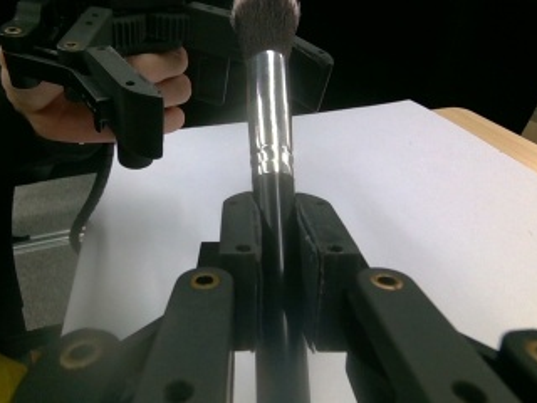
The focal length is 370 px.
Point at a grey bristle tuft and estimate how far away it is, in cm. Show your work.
Location: (264, 19)
Opposite edges: (235, 29), (296, 29)
Size in pixels = 296 - 235 = 61 px
True size: about 1.9 cm
Depth = focal length * true size / size in pixels = 370 * 1.9 / 61 = 11.5 cm
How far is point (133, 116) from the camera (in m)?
0.107
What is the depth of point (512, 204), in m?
0.366
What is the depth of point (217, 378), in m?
0.047
